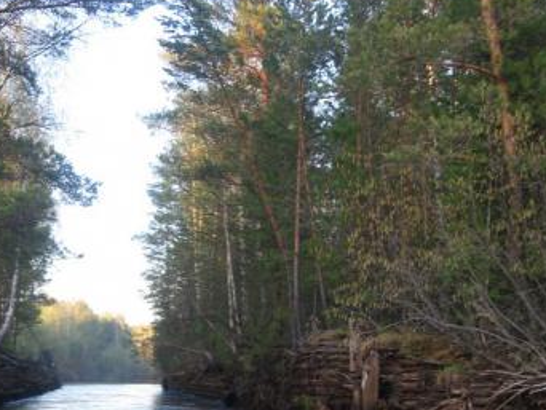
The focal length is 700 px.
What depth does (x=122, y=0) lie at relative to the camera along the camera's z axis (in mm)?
16670

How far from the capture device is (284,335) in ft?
82.9

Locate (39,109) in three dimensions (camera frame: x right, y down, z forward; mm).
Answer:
(-10084, -4139, 29569)

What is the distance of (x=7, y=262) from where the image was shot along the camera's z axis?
1071 inches

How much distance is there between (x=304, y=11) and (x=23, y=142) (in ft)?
32.3

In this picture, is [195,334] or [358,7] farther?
[195,334]

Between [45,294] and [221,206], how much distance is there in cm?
1434

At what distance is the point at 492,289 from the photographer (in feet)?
48.8

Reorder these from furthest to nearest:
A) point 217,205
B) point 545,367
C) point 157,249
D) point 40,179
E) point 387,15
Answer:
point 157,249 → point 217,205 → point 40,179 → point 387,15 → point 545,367

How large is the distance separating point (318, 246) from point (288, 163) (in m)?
5.15

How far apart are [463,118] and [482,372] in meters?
5.36

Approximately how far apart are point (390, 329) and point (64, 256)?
14.7 meters

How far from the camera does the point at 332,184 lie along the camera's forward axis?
20197 mm

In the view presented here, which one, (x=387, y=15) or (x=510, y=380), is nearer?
(x=510, y=380)

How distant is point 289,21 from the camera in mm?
22005

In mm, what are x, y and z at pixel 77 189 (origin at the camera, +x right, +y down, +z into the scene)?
(-5911, -490, 20677)

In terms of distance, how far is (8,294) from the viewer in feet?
114

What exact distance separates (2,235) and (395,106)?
11923 millimetres

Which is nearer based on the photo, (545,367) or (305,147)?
(545,367)

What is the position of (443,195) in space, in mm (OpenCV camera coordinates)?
(3496, -174, 14960)

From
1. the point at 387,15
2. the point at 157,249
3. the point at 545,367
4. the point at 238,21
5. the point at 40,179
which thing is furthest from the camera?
the point at 157,249

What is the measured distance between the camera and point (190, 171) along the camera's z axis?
25884 millimetres

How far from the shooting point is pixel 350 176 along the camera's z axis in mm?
20122
